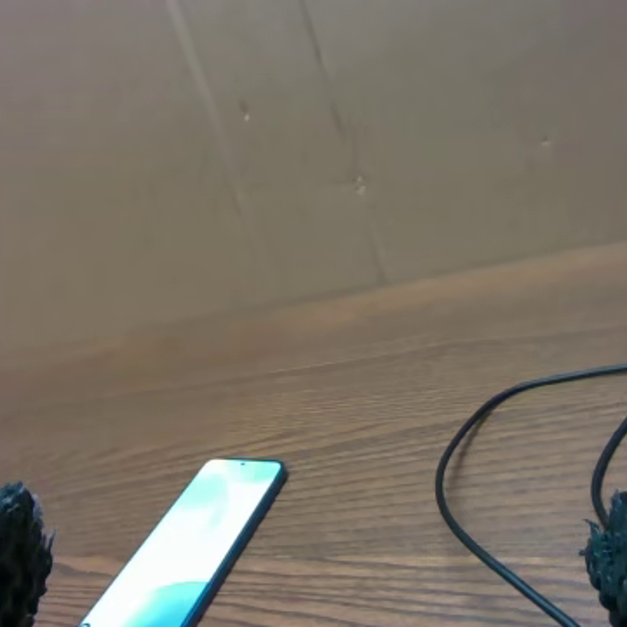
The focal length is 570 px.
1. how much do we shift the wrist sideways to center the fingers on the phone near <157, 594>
0.106m to the left
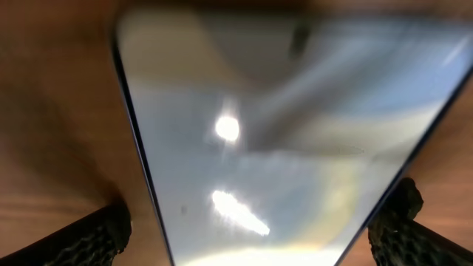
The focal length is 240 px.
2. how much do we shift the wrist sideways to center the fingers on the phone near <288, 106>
0.015m to the right
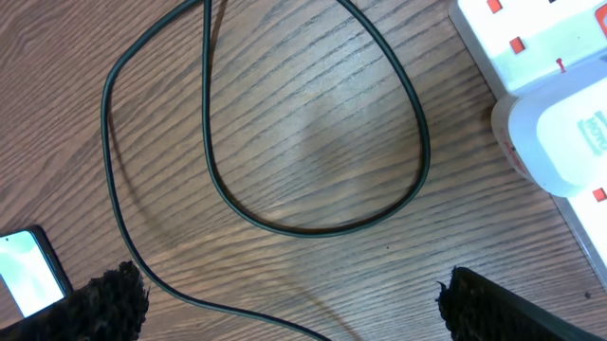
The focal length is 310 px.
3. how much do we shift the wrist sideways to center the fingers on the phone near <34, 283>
0.265m to the left
